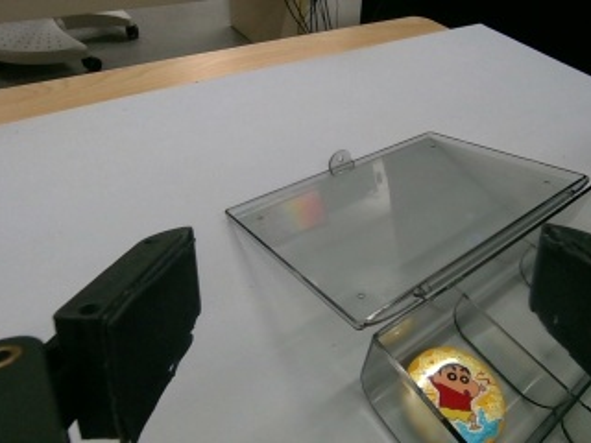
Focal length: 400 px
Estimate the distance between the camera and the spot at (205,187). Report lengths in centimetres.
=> roughly 26.5 centimeters
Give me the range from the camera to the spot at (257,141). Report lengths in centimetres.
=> roughly 30.4 centimeters
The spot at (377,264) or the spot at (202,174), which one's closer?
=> the spot at (377,264)
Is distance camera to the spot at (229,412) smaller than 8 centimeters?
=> no
